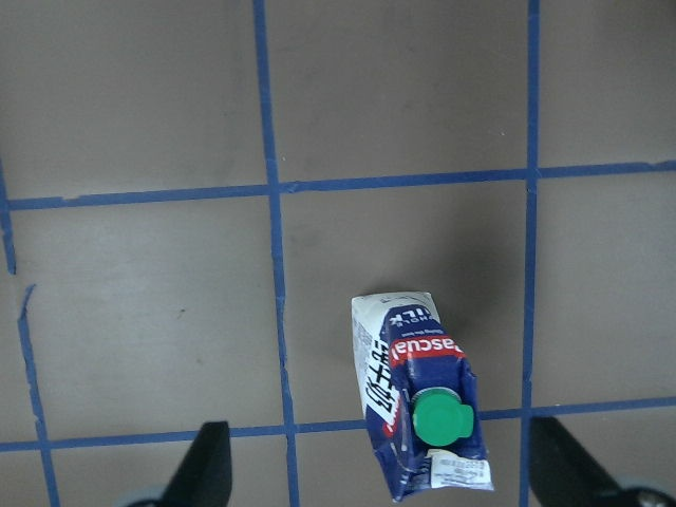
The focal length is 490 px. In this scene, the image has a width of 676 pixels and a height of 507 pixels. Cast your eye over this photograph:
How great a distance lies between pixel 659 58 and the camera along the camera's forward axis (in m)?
0.435

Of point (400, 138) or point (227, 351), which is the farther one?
point (227, 351)

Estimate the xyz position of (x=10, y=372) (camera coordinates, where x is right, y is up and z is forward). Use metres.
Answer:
(-0.318, -0.114, 0.471)

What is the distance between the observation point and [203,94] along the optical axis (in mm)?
430

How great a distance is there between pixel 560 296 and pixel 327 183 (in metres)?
0.247

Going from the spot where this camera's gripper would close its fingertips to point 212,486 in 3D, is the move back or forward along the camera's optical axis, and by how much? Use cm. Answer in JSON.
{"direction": "back", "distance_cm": 3.4}

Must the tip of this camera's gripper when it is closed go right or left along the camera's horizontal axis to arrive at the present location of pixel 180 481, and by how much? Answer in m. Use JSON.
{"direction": "left", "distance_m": 0.048}

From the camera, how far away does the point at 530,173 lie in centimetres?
45.0

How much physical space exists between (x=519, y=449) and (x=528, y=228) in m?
0.227

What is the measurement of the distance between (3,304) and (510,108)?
0.501 m

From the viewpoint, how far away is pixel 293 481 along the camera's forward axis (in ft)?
1.637

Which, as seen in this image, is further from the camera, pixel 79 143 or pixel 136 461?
pixel 136 461

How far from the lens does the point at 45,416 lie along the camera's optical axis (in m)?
0.480

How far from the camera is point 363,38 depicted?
16.74 inches

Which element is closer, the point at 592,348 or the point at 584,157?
the point at 584,157

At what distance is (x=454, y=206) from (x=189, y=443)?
1.137 feet

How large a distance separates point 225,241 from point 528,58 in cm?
31.6

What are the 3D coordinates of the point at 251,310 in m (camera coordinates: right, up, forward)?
(-0.084, -0.054, 0.466)

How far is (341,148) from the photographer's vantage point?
44.1 centimetres

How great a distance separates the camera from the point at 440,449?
291 mm

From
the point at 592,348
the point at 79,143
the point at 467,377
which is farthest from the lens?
the point at 592,348

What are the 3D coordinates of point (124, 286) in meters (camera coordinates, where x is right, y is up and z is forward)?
(-0.202, -0.031, 0.459)

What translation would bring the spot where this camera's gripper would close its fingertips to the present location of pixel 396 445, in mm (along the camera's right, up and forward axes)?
(23, -62, 147)

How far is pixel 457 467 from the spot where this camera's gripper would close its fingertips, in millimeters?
152

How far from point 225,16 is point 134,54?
3.35 inches

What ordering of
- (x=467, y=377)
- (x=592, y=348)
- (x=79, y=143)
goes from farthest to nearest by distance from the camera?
(x=592, y=348), (x=79, y=143), (x=467, y=377)

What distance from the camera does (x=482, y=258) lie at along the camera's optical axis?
46.3 cm
